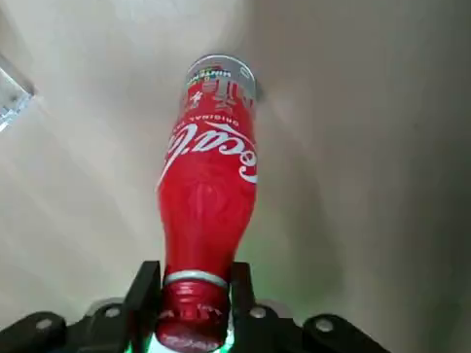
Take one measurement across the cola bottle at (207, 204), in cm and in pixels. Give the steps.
Actual span: about 4.3 cm
Endpoints: (158, 194), (250, 214)
Apparent span = sqrt((250 - 158)^2 + (214 - 194)^2) = 94 px
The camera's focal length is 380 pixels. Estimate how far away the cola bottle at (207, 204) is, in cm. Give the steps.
Depth = focal length * actual span / apparent span = 380 * 4.3 / 94 = 17.4 cm
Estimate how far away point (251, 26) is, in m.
0.247
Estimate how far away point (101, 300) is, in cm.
48.9
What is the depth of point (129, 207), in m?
0.370
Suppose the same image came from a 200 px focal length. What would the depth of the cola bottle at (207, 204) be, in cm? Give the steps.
Depth = focal length * actual span / apparent span = 200 * 4.3 / 94 = 9.1 cm
